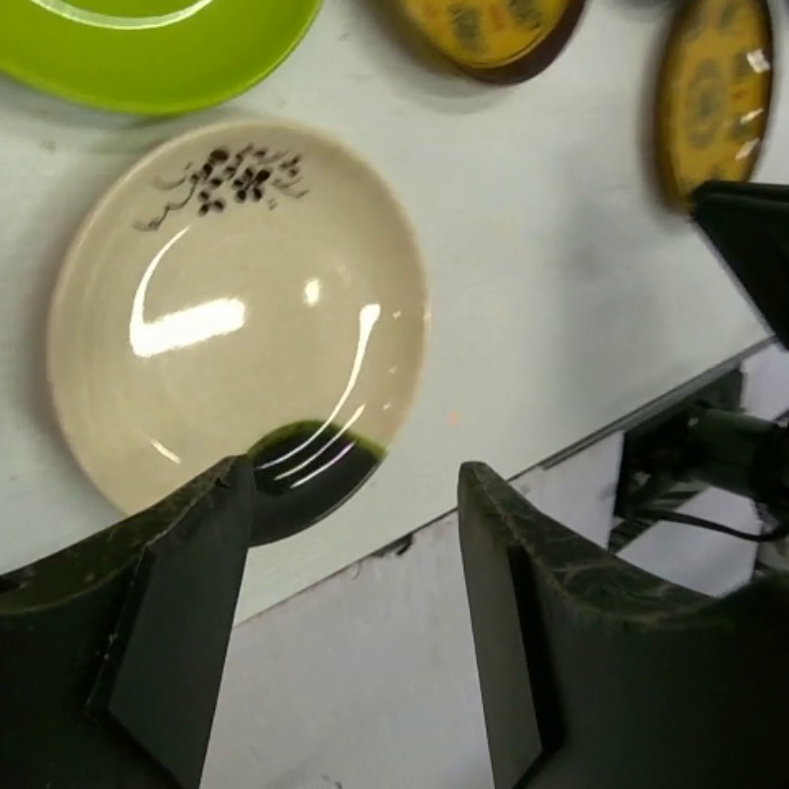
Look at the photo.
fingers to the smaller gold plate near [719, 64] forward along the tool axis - 13.9 inches
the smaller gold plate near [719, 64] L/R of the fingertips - right
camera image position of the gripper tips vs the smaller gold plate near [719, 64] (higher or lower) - lower
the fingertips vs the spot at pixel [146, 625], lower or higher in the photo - higher
